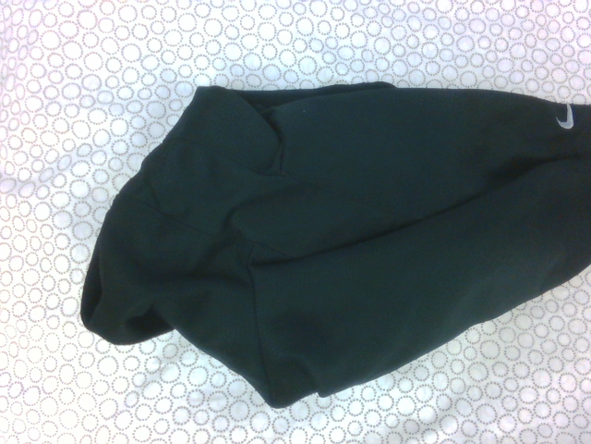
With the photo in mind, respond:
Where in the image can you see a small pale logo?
(568, 122)

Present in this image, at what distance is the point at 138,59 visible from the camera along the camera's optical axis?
366 mm

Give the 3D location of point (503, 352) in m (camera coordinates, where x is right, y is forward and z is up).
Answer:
(0.132, 0.360, -0.087)

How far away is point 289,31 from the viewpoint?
0.368 meters

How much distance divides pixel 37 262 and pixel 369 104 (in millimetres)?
231

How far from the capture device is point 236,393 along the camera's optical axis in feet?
1.149

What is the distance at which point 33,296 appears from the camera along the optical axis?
353 mm

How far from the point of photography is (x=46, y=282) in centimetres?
35.3

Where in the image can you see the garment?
[332,250]

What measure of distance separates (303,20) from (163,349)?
22.9 cm

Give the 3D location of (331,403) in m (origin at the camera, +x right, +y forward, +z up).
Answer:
(0.022, 0.351, -0.117)

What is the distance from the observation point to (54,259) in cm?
35.4

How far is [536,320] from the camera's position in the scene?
14.25 inches

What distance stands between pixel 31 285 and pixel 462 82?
30.5cm

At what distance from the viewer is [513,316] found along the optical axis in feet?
1.189
